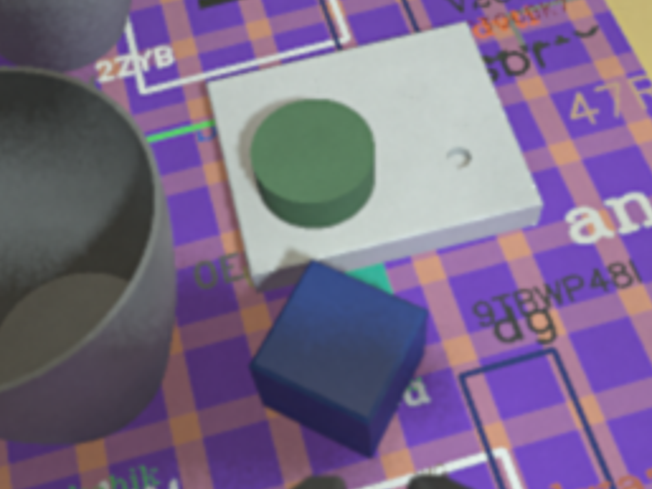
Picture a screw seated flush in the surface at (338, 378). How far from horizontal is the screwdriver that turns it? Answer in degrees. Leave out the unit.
90
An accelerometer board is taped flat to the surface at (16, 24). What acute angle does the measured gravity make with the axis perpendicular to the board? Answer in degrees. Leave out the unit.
81
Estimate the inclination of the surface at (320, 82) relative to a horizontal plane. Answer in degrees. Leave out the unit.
0
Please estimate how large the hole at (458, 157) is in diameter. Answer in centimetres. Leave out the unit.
0.7
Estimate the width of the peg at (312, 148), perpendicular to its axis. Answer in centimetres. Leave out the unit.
3.1
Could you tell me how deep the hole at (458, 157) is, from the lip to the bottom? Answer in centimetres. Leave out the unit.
0.4
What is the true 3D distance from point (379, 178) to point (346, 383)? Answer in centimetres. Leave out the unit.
6.6
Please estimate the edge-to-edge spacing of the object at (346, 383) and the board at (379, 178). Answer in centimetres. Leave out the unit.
0.9
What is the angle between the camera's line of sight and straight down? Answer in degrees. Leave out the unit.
28
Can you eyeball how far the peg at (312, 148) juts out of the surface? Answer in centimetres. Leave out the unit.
1.3
